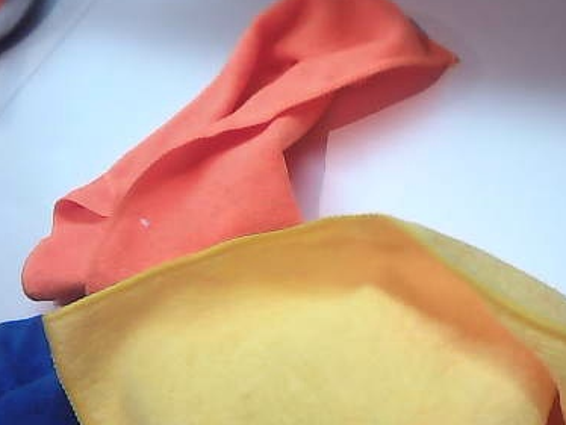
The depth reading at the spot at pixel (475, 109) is 14 inches.
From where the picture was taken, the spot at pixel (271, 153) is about 14 inches away.
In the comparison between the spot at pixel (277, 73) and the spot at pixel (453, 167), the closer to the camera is the spot at pixel (453, 167).
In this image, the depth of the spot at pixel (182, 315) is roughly 12 inches.
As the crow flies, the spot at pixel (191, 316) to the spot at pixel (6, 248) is 10 inches.
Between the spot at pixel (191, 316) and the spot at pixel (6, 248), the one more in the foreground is the spot at pixel (191, 316).
